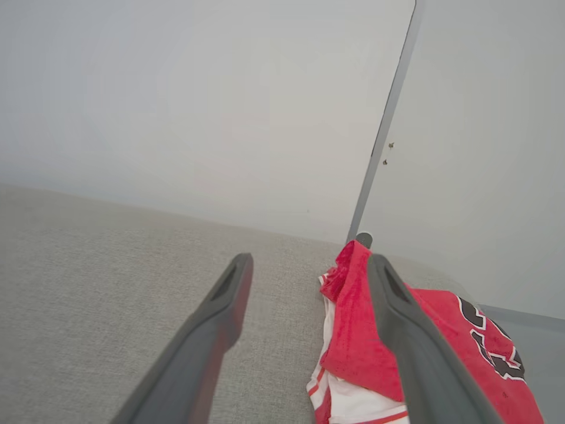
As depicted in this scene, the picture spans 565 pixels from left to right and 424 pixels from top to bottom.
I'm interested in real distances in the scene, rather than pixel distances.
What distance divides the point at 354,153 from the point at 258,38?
0.874 feet

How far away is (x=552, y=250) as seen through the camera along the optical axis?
66.0 cm

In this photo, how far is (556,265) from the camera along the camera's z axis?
67.9 cm

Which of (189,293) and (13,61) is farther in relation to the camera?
(13,61)

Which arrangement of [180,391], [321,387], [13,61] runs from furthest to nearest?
[13,61], [321,387], [180,391]

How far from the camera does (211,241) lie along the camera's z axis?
1.306 ft

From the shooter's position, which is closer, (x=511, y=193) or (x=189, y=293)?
(x=189, y=293)

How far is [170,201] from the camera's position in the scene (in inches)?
25.23

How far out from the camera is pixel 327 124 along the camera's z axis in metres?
0.55

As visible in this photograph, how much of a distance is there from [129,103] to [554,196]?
2.998ft

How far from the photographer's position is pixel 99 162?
613mm

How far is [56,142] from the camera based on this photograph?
598 mm

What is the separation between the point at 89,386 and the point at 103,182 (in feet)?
1.67

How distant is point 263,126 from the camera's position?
1.824ft

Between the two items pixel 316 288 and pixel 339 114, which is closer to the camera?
pixel 316 288

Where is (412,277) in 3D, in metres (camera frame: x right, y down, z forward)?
(0.192, 0.098, 0.416)

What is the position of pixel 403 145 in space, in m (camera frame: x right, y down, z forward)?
(0.248, -0.136, 0.578)

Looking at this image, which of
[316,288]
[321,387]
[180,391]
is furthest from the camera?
[316,288]

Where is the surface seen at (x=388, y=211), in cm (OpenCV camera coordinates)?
(24.2, 0.0, 65.1)

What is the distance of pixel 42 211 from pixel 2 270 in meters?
0.13

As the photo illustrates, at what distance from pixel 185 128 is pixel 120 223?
0.24 m

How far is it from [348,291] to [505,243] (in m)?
0.60

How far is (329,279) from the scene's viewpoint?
31.9 centimetres
